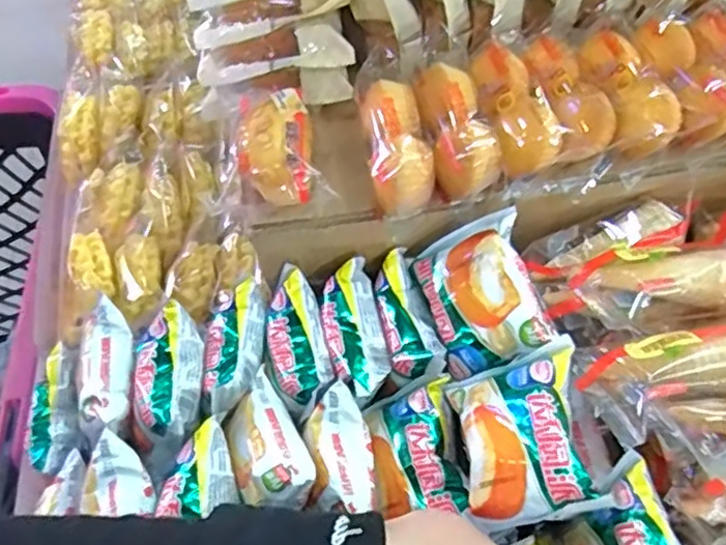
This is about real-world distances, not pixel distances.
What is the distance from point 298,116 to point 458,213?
12.0 centimetres

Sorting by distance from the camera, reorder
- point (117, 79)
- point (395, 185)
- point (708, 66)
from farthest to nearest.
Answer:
point (117, 79), point (708, 66), point (395, 185)

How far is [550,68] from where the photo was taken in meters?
0.443

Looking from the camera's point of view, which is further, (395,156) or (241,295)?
(241,295)

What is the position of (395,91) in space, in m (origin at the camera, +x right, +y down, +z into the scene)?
(0.020, -0.114, 0.431)

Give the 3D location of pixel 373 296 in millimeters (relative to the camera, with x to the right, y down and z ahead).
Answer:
(7, 16, 448)

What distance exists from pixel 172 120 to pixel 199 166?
0.241 ft

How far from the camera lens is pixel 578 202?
0.448m

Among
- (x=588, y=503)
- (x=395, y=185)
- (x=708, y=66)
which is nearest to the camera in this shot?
(x=588, y=503)

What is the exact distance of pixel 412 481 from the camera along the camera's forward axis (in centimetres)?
39.0

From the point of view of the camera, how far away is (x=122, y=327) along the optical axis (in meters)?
0.448

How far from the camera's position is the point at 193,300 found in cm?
51.8

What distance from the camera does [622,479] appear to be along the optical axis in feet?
1.214

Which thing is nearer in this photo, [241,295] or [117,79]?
[241,295]

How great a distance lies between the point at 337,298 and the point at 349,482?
0.387ft

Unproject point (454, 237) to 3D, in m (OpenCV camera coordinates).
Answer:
(0.058, -0.022, 0.434)

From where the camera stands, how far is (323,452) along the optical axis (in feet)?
1.281

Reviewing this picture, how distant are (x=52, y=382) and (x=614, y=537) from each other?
0.361 meters

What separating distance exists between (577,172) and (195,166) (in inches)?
12.67

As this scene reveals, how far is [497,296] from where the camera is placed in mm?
405

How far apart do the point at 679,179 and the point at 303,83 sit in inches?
10.35

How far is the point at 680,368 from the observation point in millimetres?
373

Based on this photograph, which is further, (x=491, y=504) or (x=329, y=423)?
(x=329, y=423)
